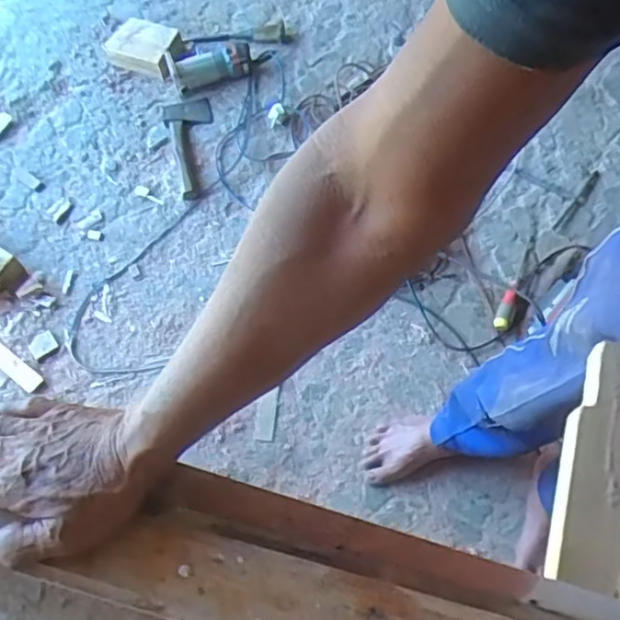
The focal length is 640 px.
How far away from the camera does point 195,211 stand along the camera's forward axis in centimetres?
142.9

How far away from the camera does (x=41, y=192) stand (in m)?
1.456

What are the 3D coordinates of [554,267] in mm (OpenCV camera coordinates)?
(510, -89, 1333)

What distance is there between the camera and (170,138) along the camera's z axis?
4.930ft

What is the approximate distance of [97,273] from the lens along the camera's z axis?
1.372m

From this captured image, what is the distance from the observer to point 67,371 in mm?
1284

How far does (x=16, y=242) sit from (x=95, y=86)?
45.3 centimetres

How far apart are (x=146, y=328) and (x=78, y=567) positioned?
3.093ft

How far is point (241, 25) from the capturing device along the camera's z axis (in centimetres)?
167.6

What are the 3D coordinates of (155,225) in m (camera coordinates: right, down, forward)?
(-0.347, -0.188, 1.429)

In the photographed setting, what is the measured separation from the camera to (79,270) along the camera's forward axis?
1368 millimetres

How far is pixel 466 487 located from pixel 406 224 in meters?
0.958

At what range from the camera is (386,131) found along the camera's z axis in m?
0.278

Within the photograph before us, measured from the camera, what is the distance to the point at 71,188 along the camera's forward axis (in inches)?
57.67

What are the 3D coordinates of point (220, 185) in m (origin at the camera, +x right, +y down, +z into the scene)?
(-0.202, -0.281, 1.442)

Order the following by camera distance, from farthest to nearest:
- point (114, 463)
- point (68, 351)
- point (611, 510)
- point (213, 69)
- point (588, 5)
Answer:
point (213, 69) > point (68, 351) > point (611, 510) > point (114, 463) > point (588, 5)

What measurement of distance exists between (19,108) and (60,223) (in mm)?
357

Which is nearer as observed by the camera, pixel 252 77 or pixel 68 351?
pixel 68 351

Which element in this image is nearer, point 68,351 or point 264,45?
point 68,351

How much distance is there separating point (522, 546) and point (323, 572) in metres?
0.798

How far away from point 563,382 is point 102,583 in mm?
470

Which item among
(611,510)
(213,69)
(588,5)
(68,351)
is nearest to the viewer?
(588,5)
